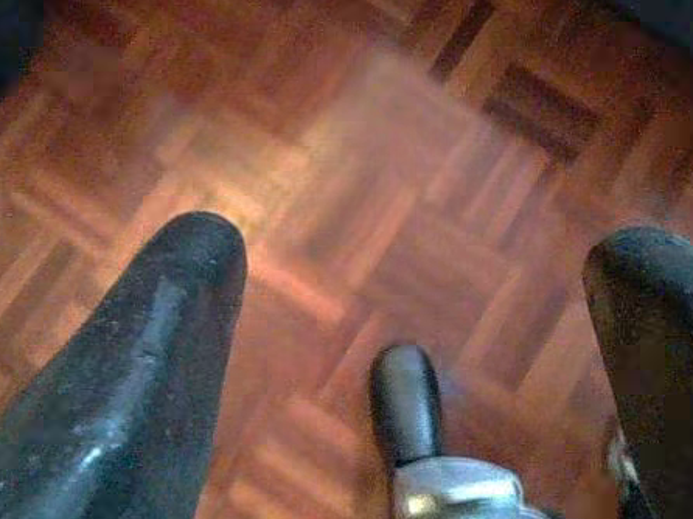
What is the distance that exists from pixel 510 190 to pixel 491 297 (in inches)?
4.96

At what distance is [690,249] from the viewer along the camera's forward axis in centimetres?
8.6

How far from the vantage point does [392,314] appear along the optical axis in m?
0.694

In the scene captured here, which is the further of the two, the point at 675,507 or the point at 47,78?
the point at 47,78

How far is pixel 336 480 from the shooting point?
2.204ft

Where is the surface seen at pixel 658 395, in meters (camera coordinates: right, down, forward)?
(0.040, 0.017, 0.080)

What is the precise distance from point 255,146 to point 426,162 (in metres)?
0.195

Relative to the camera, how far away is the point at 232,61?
725mm

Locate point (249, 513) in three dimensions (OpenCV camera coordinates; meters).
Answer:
(-0.099, 0.260, 0.666)

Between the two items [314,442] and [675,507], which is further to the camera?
[314,442]

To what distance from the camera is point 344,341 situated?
2.261ft

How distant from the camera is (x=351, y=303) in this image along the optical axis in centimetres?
69.4

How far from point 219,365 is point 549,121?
715 millimetres

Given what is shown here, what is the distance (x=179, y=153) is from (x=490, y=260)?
369mm

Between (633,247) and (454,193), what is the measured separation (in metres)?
0.632

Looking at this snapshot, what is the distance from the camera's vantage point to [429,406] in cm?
62.2

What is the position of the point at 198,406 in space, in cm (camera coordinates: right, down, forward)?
(-1.7, 1.7, 7.5)

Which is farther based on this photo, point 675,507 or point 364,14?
point 364,14

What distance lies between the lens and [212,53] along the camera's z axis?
72.6 cm

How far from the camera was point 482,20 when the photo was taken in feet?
2.406

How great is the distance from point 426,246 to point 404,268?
3.5cm
